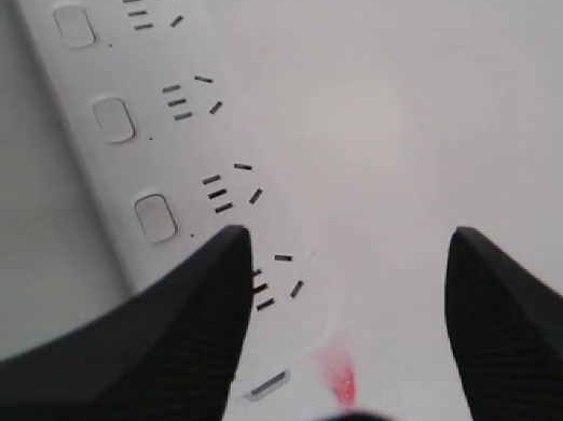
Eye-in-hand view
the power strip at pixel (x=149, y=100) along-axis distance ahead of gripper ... 11 centimetres
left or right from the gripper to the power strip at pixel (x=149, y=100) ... Left
